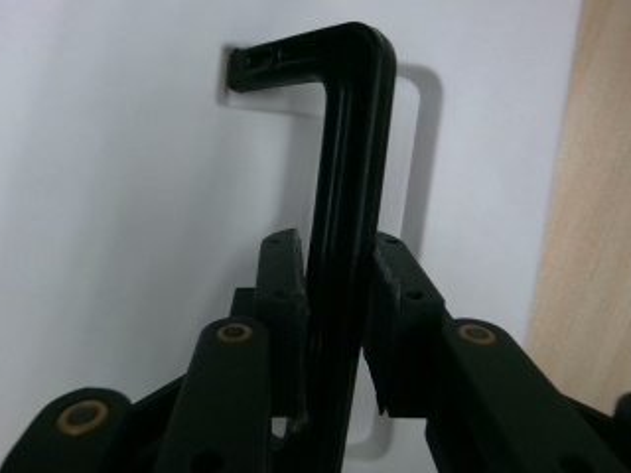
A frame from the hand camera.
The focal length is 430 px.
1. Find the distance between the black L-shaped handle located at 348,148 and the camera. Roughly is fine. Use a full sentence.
The black L-shaped handle located at 348,148 lies at roughly 8 cm from the camera.
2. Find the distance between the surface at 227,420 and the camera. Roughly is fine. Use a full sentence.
Measured from the camera, the surface at 227,420 is 5 cm away.
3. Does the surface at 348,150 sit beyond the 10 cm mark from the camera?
No
